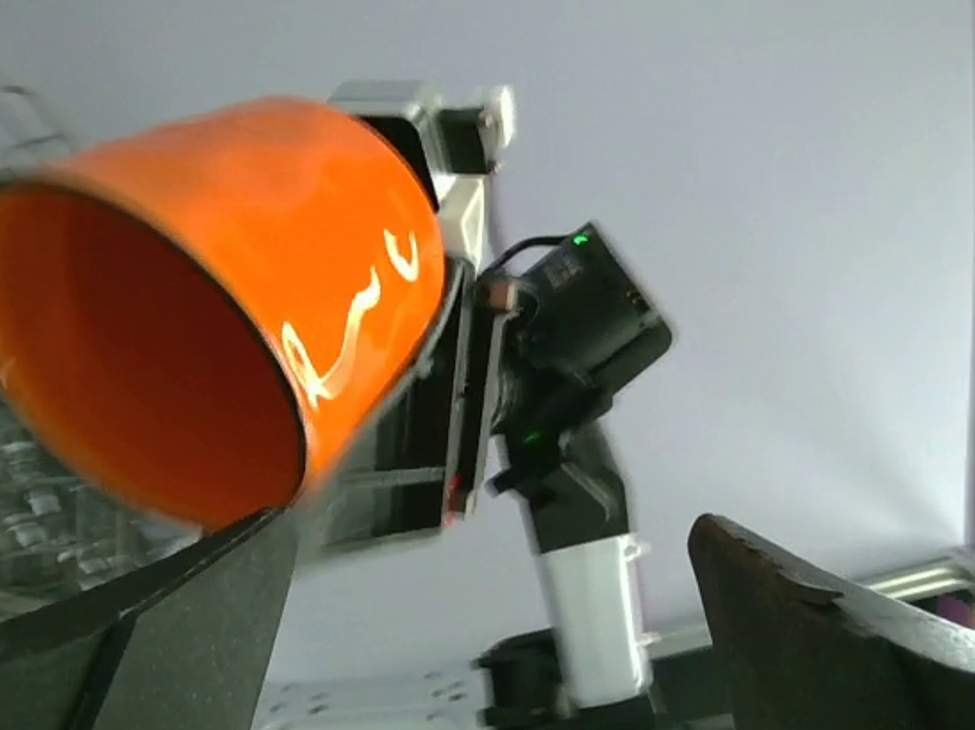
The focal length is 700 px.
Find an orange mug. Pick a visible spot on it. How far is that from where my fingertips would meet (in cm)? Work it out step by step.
Where the fingertips would meet: pixel (491, 525), depth ~ 14.9 cm
Orange mug: pixel (270, 331), depth ~ 12.7 cm
Forward = object depth - fingertip depth = 12.7 - 14.9 = -2.2 cm
Right of the fingertips ~ -4.0 cm
Down from the fingertips ~ -3.8 cm
Distance = sqrt(forward**2 + right**2 + down**2) = sqrt((-2.2)**2 + (-4.0)**2 + (-3.8)**2) = 5.9 cm
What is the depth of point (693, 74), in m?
0.669
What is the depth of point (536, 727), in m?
0.499
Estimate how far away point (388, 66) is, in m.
0.646
